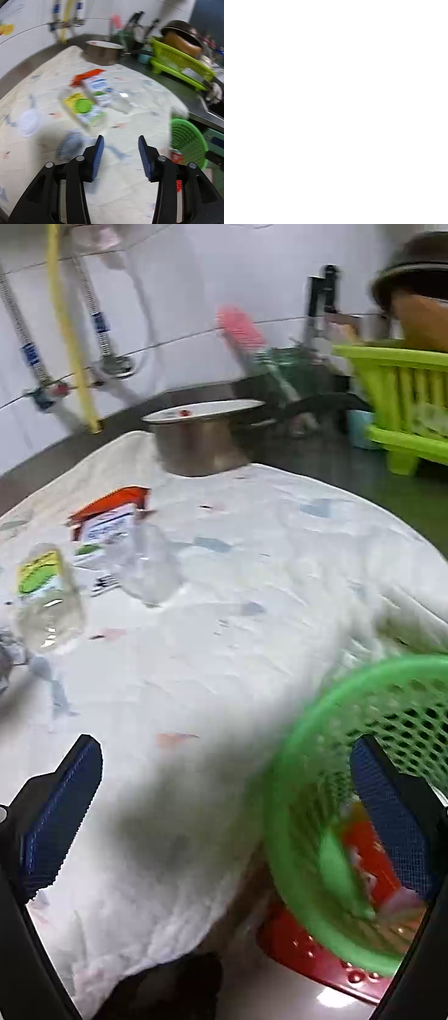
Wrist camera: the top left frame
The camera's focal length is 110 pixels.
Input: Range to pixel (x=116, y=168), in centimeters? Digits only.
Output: 20.1
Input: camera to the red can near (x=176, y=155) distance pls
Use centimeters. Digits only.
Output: 44.6
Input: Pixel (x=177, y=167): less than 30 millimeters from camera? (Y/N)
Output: N.
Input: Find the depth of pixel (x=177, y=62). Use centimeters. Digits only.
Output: 41.9
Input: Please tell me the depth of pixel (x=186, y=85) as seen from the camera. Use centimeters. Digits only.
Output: 51.6
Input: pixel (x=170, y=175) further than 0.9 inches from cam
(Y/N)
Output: Y.
